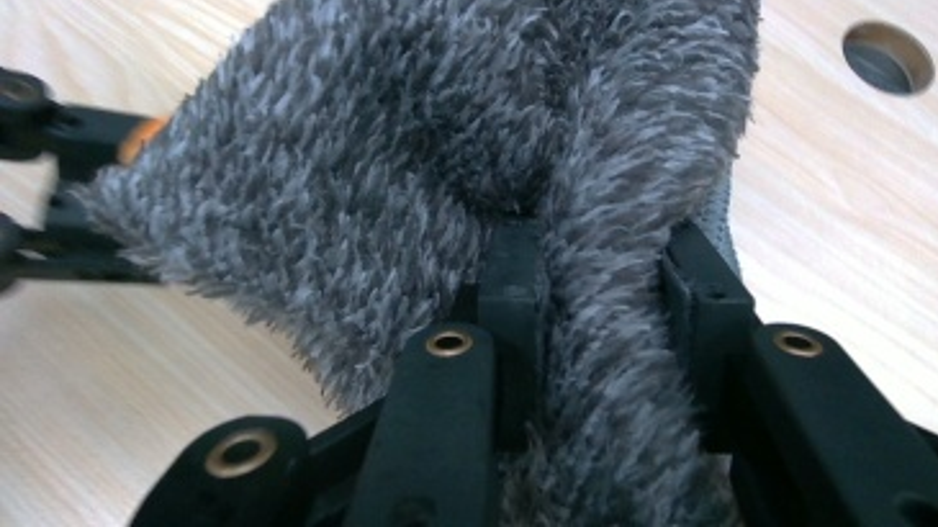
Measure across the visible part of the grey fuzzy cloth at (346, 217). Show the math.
Physical size ~ 11.1 cm
Edges: (93, 217), (723, 217)
Size in the image = 723 - 93 = 630 px
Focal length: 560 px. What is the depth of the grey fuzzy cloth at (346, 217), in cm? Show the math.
Distance = focal length * physical size / size in the image = 560 * 11.1 / 630 = 9.9 cm
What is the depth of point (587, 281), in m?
0.09
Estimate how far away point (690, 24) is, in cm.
9.3
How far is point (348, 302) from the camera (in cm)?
10.1
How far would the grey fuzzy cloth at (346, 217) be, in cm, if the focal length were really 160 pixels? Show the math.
Distance = focal length * physical size / size in the image = 160 * 11.1 / 630 = 2.8 cm
